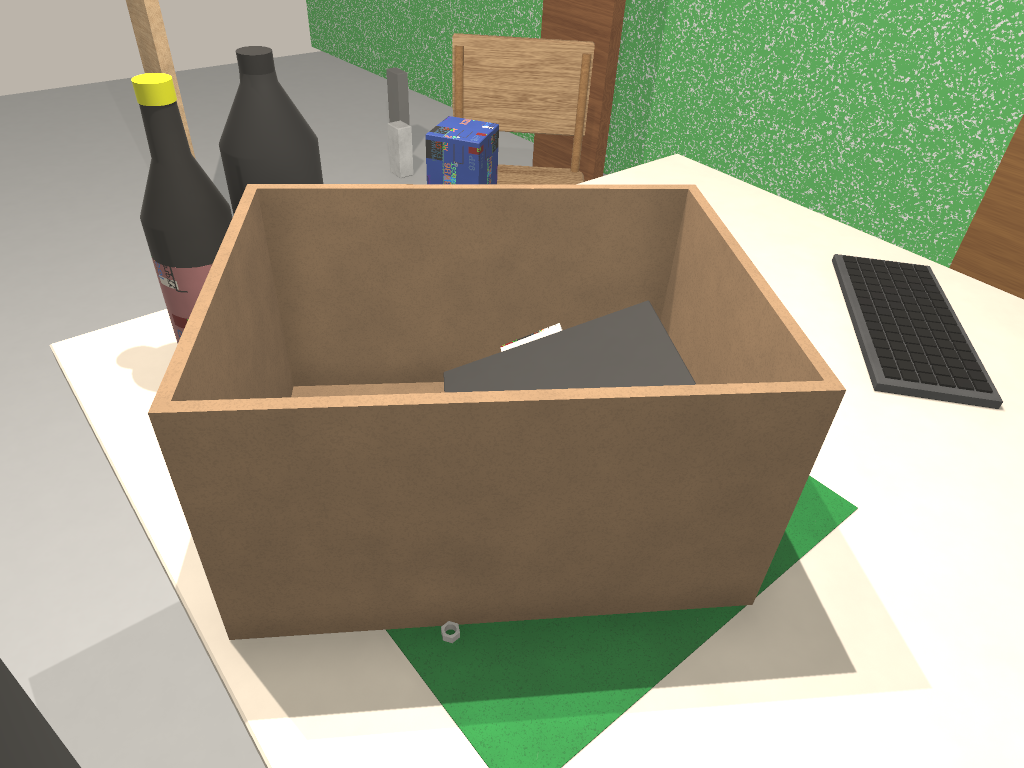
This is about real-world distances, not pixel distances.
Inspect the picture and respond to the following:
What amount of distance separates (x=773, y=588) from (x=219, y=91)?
4521 millimetres

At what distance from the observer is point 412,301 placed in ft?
2.293

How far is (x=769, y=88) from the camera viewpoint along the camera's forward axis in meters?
2.744

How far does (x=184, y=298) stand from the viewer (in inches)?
25.97

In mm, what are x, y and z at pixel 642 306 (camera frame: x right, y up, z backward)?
(114, 68, -629)

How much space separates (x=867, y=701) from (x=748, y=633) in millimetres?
89

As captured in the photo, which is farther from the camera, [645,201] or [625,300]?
[625,300]

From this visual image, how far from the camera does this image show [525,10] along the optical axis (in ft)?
11.430

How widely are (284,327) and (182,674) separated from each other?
1.062 metres

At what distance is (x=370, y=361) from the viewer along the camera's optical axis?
739 millimetres

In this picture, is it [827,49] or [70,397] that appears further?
[827,49]

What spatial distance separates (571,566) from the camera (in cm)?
51.3

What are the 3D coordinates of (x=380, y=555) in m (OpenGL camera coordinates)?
(-0.088, -0.115, -0.482)

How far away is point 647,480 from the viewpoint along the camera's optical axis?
1.521 feet

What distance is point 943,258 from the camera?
8.285ft

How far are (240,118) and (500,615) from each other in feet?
1.552

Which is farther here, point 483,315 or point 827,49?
point 827,49
